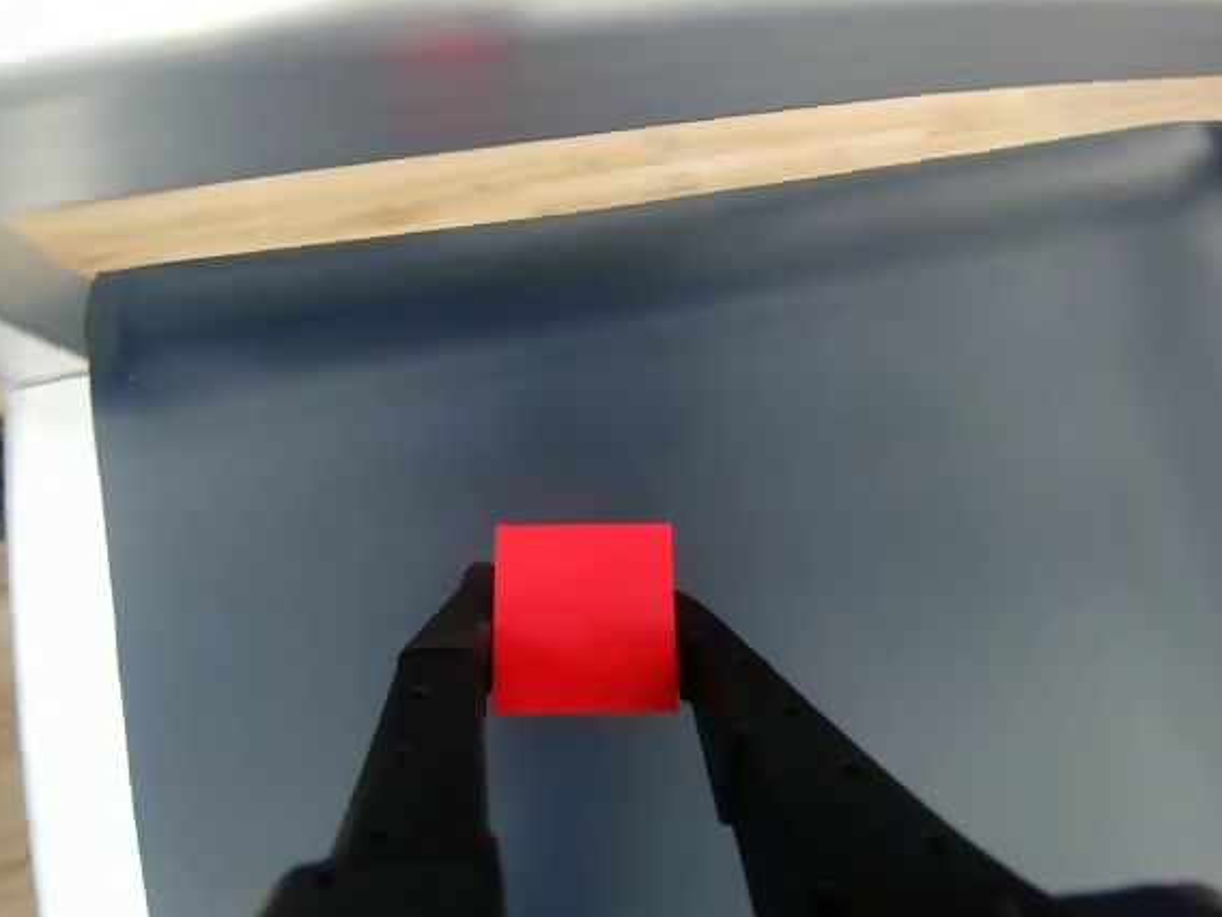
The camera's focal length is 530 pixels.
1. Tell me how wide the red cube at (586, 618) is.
Best guess: 3.8 centimetres.
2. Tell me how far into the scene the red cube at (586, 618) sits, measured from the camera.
11.2 centimetres from the camera.
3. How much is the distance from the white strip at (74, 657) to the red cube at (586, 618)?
My estimate is 13.4 centimetres.
